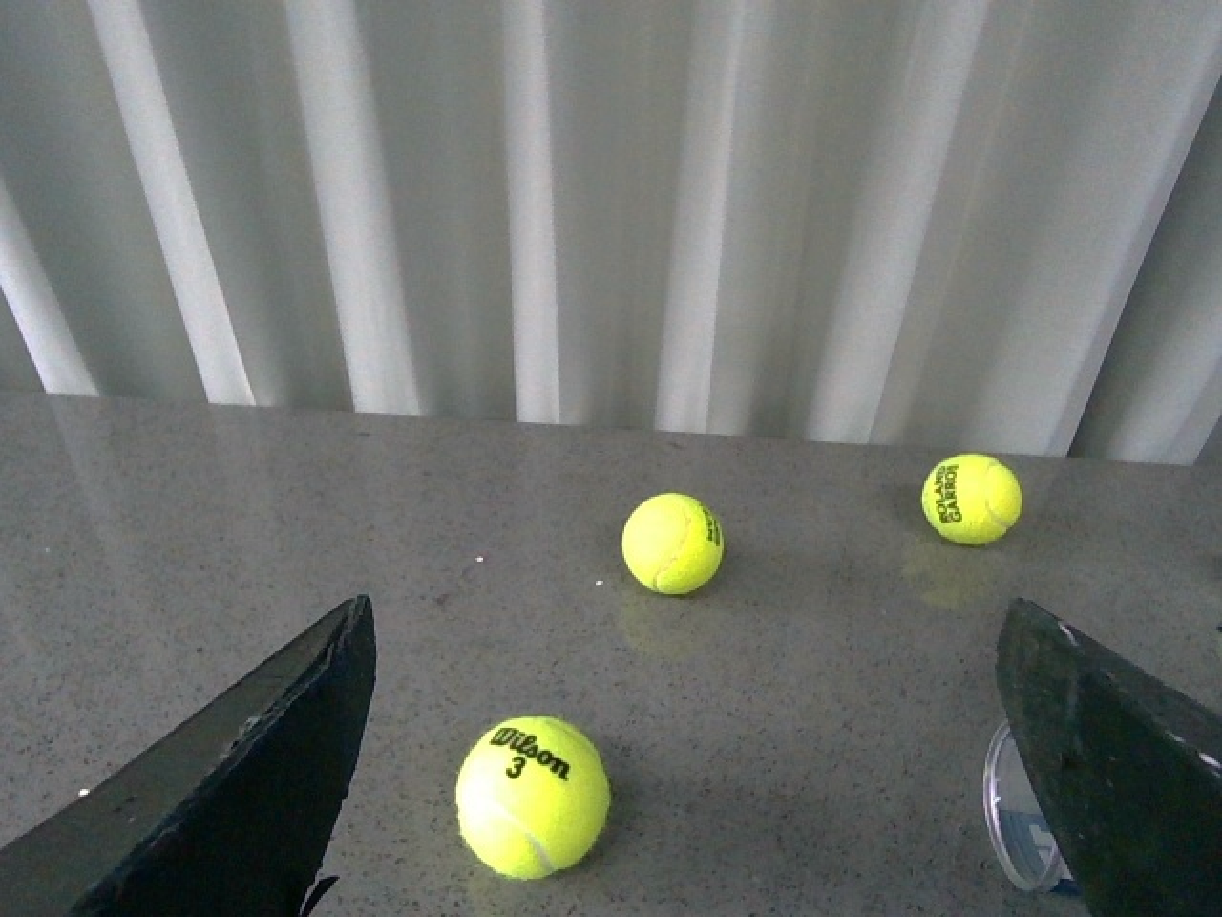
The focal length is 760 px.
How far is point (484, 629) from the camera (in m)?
0.487
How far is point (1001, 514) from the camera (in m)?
0.559
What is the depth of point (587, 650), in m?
0.477
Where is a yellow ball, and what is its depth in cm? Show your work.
Position in the image: (531, 791)
Edges: (457, 797), (610, 797)
Apparent span = 610 - 457 = 153 px
Real span ≈ 6.8 cm
Depth = focal length × real span / apparent span = 760 × 6.8 / 153 = 33.8 cm
